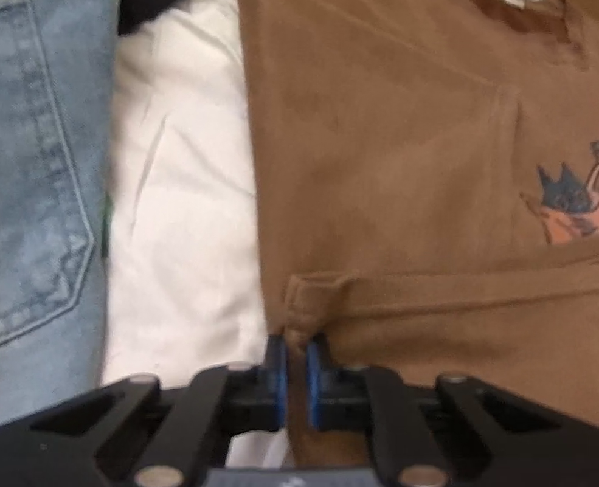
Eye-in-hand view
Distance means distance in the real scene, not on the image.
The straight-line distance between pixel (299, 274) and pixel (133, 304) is 3 inches.
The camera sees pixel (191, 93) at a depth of 9 inches.
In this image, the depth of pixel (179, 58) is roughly 9 inches.
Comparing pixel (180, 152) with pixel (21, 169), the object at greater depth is pixel (180, 152).
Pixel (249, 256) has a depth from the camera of 8 inches.
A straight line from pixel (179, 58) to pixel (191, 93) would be 1 inch long.
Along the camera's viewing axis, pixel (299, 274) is 7 inches out.
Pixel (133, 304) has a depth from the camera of 7 inches.
